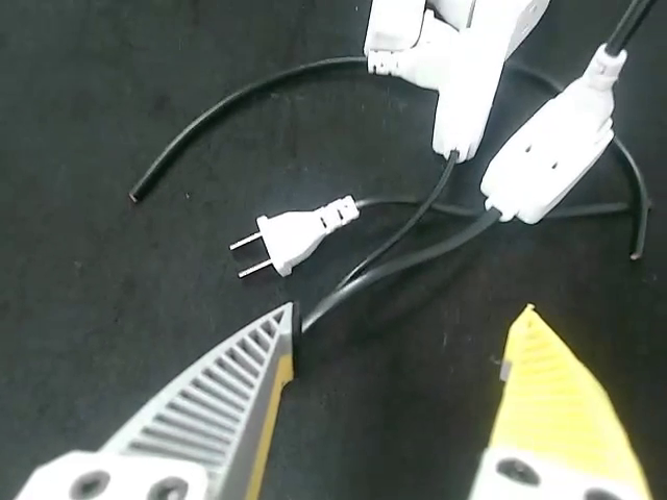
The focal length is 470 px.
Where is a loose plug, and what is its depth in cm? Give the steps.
Location: (297, 234)
Endpoints: (290, 212), (302, 262)
Apparent size = √((302 − 290)² + (262 − 212)²) = 51 px
Actual size ≈ 2.0 cm
Depth = focal length × actual size / apparent size = 470 × 2.0 / 51 = 18.4 cm
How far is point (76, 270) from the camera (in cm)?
19.0
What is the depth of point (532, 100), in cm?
21.9
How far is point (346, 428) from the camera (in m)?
0.17
